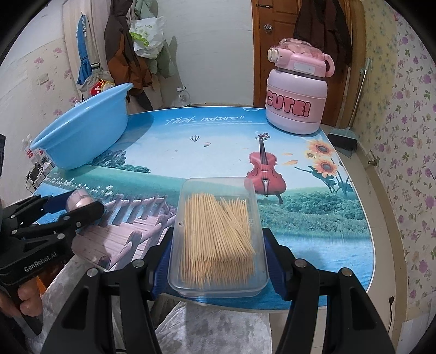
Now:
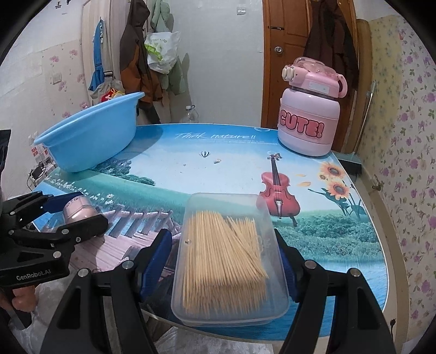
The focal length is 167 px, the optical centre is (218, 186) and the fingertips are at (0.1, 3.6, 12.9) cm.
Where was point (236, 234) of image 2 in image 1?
[228, 214]
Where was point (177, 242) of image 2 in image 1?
[173, 224]
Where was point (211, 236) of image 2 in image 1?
[205, 217]
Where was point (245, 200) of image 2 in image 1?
[236, 182]
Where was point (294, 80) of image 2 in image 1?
[279, 61]
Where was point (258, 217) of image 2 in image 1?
[248, 197]
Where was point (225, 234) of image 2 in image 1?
[217, 214]
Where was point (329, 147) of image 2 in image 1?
[317, 125]
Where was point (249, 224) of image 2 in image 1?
[240, 204]
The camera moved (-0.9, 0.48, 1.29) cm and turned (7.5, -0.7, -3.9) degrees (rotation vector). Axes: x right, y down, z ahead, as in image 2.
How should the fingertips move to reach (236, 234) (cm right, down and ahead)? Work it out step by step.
Same point in image 1: (228, 214)
Lens distortion: small
Without the rotation = (228, 214) rotated by (-7.5, 0.7, 3.9) degrees = (228, 238)
Disparity in x = 228 - 236 = -8 px, too small to triangulate
Estimated depth ~ 11.4 cm
Right of the camera = (x - centre x) * depth / focal length = (236 - 218) * 11.4 / 167 = 1.2 cm
Down from the camera = (y - centre y) * depth / focal length = (234 - 186) * 11.4 / 167 = 3.3 cm
From the fingertips = (right, down, depth) - fingertips = (1.2, 3.3, 11.4) - (0.1, 3.6, 12.9) = (1.1, -0.3, -1.5) cm
Would closing now pinch that exact spot? yes
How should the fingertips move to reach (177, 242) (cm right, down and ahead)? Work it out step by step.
Same point in image 1: (173, 224)
Lens distortion: small
Without the rotation = (173, 224) rotated by (-7.5, 0.7, 3.9) degrees = (170, 244)
Disparity in x = 170 - 177 = -7 px, too small to triangulate
Estimated depth ~ 13.0 cm
Right of the camera ~ -3.4 cm
Down from the camera ~ 4.6 cm
From the fingertips = (right, down, depth) - fingertips = (-3.4, 4.6, 13.0) - (0.1, 3.6, 12.9) = (-3.5, 1.0, 0.1) cm
Would closing now pinch that exact spot? maybe
